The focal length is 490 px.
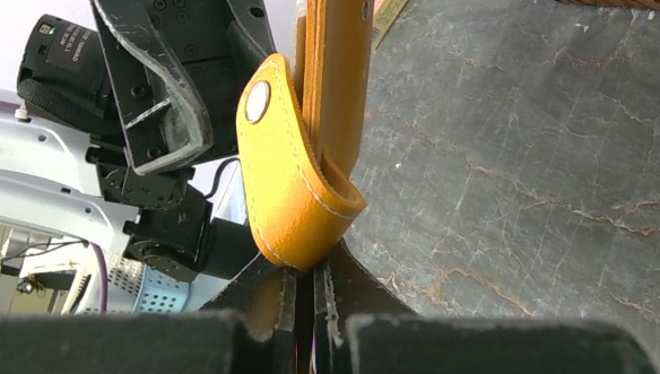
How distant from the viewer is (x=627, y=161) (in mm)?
191

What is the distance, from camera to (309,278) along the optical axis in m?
0.098

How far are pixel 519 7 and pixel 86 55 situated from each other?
0.257 m

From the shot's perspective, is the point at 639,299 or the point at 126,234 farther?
the point at 126,234

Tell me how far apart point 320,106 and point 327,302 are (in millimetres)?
35

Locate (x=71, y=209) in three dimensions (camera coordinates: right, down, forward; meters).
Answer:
(-0.236, 0.021, 0.436)

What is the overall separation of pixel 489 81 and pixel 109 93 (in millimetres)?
230

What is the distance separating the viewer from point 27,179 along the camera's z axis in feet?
1.387

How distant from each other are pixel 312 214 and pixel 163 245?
0.409 m

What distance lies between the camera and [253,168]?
0.336 ft

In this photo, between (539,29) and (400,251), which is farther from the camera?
(400,251)

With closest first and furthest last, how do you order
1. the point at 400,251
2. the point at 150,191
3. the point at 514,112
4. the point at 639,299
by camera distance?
the point at 639,299 < the point at 514,112 < the point at 400,251 < the point at 150,191

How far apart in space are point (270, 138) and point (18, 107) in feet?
1.094

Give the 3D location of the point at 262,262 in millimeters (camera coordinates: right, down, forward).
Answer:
(-14, 16, 103)

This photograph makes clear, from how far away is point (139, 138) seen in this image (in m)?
0.218

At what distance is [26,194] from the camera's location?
42.1 cm

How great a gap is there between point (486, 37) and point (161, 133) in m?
0.200

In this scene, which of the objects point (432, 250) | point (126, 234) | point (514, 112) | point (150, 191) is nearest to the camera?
point (514, 112)

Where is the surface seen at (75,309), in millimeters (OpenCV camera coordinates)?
(-416, 199, 786)

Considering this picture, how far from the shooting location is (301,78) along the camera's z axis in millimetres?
95

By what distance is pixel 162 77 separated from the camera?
0.188 metres

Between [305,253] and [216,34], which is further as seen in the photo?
[216,34]

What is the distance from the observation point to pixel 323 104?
3.55 inches
